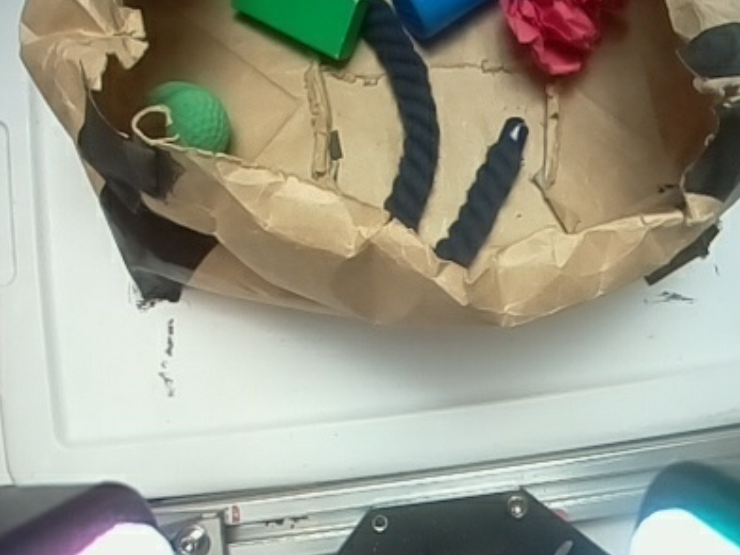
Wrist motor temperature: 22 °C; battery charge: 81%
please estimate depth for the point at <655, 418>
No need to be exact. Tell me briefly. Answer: The camera is 292 millimetres from the point at <655, 418>.
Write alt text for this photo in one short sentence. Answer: A torn brown paper bag on a white surface holds a dark rope, a ball and a few brightly coloured objects.
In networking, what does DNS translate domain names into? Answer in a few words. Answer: IP addresses
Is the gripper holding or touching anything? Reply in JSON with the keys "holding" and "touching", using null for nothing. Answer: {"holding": null, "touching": null}
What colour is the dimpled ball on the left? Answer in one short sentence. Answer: The ball is green.
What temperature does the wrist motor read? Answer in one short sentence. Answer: The wrist motor reads 22 °C.
